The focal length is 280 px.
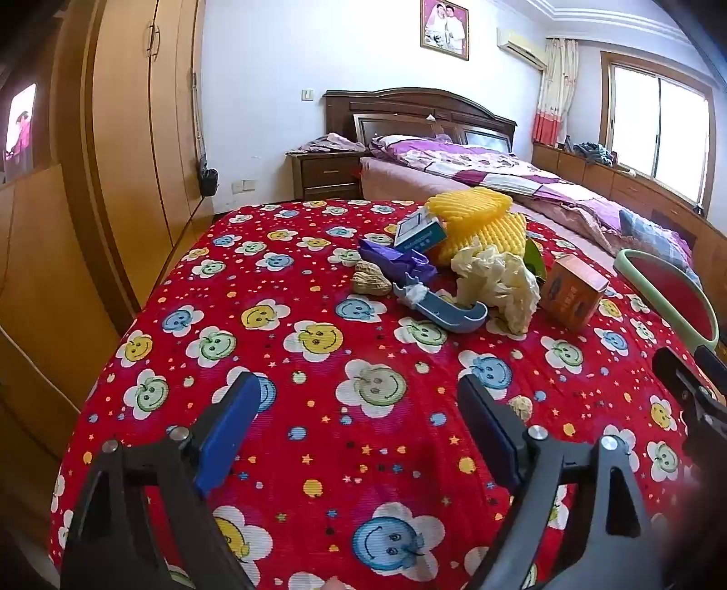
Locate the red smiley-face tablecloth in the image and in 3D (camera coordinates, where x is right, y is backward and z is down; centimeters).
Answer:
(318,282), at (-3.6, -24.3, -1.6)

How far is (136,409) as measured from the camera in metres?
0.123

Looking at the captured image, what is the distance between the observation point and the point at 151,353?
0.162 metres

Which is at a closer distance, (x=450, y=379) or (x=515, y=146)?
(x=450, y=379)

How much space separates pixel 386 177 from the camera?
4.795ft

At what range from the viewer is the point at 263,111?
157.0cm

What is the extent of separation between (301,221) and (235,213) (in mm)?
129

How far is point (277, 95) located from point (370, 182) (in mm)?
978

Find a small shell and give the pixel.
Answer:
[520,406]

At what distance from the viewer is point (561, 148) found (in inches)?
91.77

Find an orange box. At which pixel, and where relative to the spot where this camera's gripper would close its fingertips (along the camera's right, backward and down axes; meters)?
(575, 290), offset (0.170, -0.041, -0.042)

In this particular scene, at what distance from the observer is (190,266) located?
0.266 meters

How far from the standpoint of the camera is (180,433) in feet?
0.209

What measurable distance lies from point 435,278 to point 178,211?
108.0 centimetres

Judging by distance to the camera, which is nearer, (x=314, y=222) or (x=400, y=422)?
(x=400, y=422)

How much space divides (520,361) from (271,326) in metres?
0.176

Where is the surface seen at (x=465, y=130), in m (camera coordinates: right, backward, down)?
(0.979, -2.122, -1.582)

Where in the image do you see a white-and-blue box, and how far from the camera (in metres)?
(420,231), 0.246 metres

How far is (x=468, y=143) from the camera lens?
2.174 meters

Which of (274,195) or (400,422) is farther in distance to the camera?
(274,195)

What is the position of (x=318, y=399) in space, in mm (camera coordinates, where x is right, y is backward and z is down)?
(-23, -145, 54)
